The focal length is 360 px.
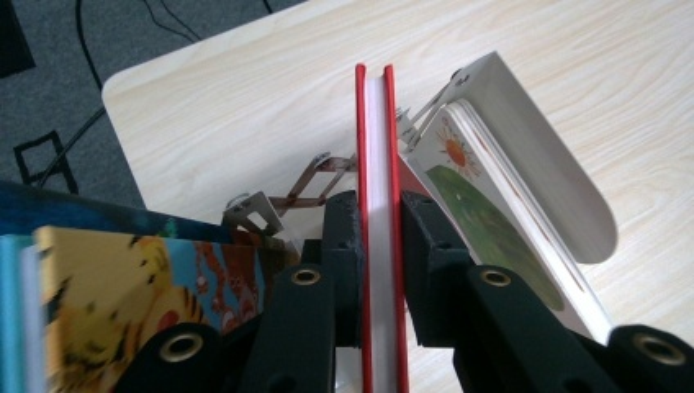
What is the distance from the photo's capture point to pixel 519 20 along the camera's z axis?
41.0 centimetres

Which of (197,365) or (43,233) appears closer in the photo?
(197,365)

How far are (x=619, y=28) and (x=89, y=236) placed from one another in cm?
55.1

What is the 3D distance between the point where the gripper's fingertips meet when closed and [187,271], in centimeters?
7.5

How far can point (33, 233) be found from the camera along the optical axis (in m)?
0.09

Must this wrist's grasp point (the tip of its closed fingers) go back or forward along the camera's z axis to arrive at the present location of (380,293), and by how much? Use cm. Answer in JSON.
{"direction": "back", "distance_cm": 1.9}

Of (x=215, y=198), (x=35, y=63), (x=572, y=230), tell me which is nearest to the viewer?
(x=572, y=230)

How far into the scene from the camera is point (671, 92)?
1.328 feet

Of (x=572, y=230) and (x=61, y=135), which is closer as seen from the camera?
(x=572, y=230)

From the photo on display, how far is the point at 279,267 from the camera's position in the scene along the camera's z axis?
25.5 centimetres

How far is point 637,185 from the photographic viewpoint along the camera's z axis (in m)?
0.38

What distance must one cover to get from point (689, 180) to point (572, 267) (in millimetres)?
291

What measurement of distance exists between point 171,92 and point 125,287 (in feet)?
1.04

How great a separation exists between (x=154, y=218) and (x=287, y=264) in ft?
0.49

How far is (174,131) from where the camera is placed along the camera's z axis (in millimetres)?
352

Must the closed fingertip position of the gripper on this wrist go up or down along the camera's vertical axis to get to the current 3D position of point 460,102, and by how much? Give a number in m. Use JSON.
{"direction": "up", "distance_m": 0.071}

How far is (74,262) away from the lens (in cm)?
8.5

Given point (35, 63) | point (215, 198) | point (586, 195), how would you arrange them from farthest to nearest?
point (35, 63) > point (215, 198) > point (586, 195)

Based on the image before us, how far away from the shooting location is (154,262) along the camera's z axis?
4.51 inches

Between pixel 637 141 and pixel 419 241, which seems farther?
pixel 637 141

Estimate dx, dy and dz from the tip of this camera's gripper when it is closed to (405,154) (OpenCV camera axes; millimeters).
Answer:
(47, -49, 236)

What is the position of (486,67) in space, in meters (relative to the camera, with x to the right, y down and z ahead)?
(0.083, -0.076, 0.210)

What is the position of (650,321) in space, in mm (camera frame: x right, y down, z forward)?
(298, 123, 346)

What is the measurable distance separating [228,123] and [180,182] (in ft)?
0.24

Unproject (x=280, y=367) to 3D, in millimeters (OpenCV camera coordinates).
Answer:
(-9, 24, 50)

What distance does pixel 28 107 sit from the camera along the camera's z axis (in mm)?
1004

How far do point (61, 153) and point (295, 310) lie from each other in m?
1.22
